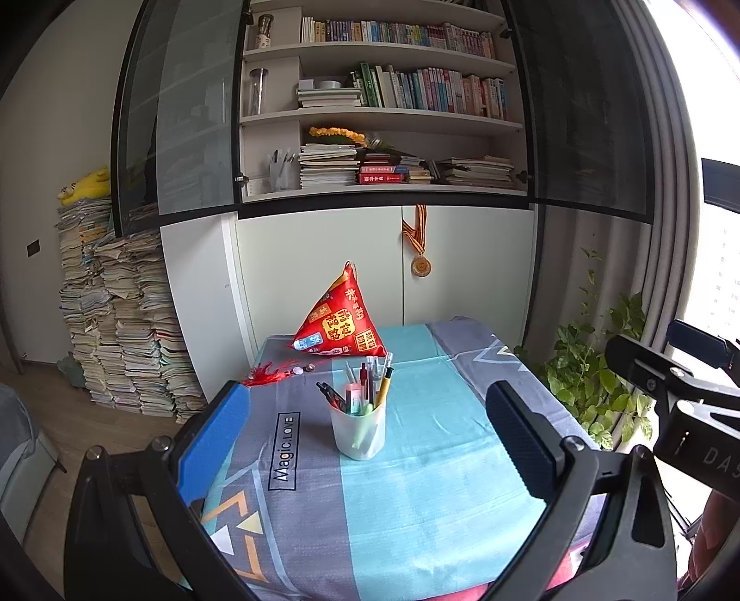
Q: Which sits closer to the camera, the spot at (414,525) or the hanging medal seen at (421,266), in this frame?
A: the spot at (414,525)
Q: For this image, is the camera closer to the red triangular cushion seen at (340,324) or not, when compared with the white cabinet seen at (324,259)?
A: yes
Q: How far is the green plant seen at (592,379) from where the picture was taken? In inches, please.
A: approximately 24.4 in
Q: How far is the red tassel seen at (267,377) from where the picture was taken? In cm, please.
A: approximately 53.8 cm
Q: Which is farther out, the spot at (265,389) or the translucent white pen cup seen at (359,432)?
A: the spot at (265,389)
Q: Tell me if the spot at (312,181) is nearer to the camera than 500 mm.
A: no
